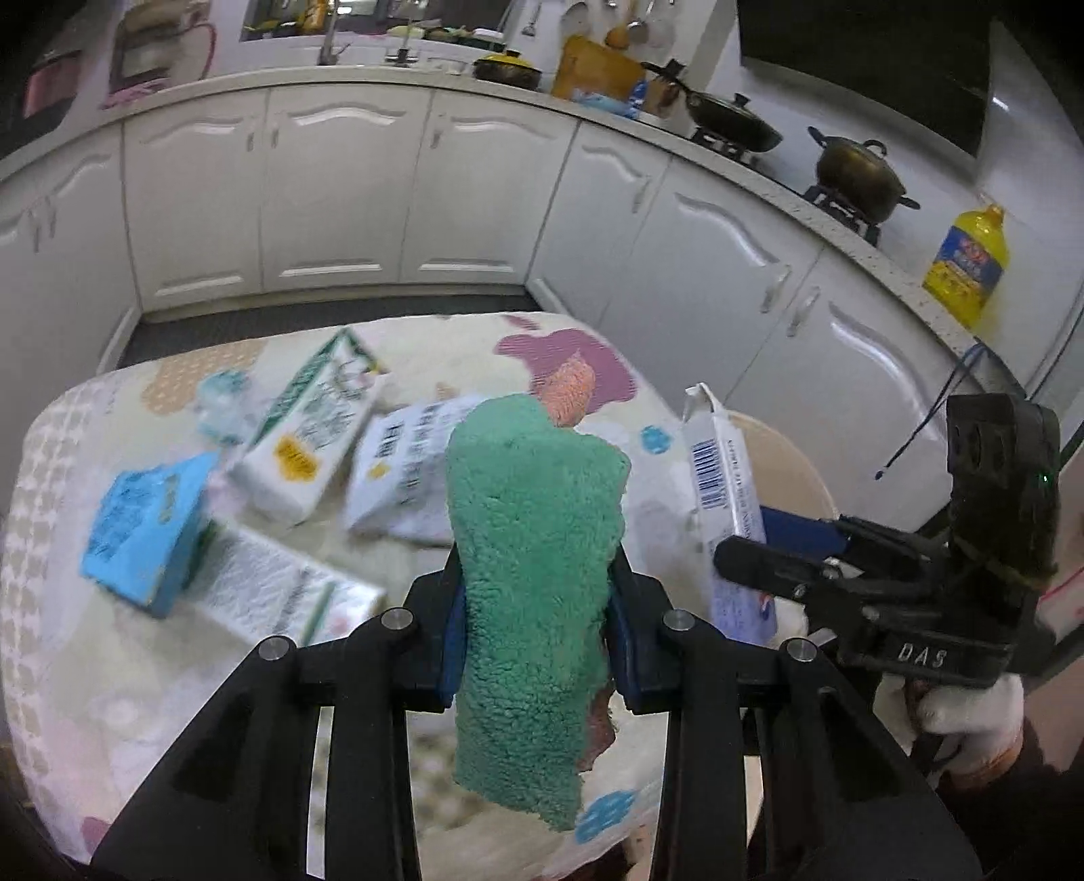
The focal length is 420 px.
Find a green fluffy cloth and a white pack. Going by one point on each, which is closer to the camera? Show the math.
Green fluffy cloth: pixel (536, 543), depth ~ 9.2 cm
White pack: pixel (407, 468), depth ~ 21.4 cm
Comparison: 9.2 < 21.4
Closer: green fluffy cloth
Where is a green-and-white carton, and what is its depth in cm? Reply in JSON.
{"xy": [312, 434], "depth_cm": 20.2}
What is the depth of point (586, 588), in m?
0.090
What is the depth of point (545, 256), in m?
1.327
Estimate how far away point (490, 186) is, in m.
1.118
